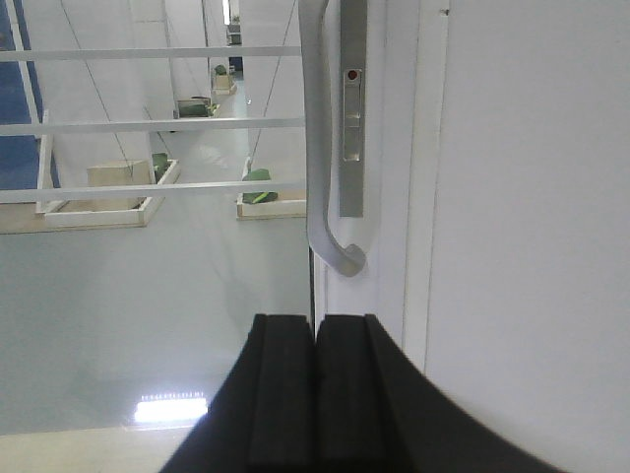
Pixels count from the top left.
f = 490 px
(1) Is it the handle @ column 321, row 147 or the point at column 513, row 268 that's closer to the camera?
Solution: the handle @ column 321, row 147
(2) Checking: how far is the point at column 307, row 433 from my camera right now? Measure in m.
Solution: ~0.079 m
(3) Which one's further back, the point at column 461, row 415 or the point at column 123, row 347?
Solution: the point at column 123, row 347
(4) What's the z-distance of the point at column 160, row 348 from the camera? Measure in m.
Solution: ~1.759 m
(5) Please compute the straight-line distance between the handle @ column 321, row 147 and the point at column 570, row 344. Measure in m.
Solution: ~0.368 m
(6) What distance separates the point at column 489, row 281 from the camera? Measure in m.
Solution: ~0.580 m
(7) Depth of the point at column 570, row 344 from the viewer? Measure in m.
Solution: ~0.561 m
